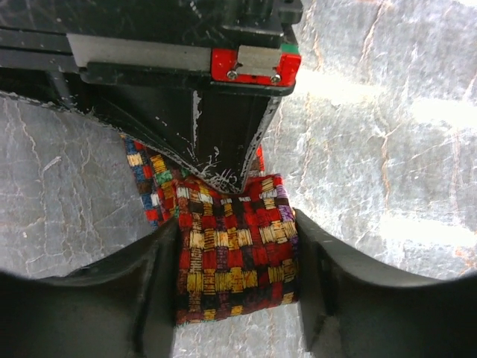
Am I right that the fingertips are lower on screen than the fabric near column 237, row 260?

no

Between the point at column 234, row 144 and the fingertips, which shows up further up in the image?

the point at column 234, row 144

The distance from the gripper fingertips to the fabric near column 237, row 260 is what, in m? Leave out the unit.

0.037

